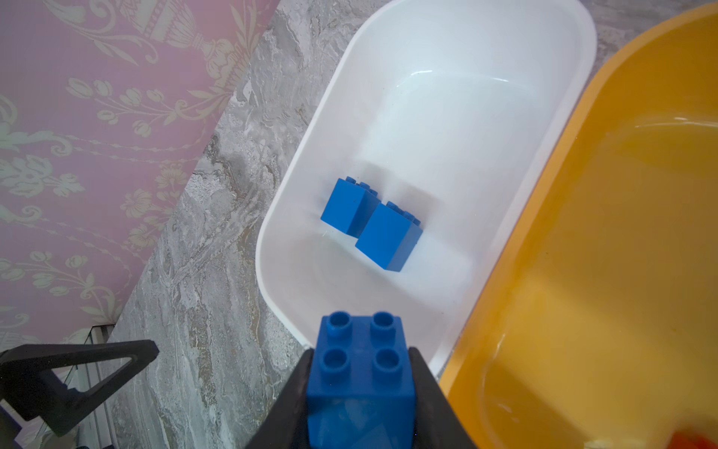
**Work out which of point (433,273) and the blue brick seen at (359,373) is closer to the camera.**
Should be the blue brick seen at (359,373).

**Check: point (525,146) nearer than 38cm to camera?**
yes

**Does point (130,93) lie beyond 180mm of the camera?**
yes

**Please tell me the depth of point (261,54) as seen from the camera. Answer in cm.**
Looks like 39.5cm.

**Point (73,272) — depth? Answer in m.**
Maybe 0.421m.

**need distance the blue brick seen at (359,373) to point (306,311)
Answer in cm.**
Around 12.9cm, point to point.

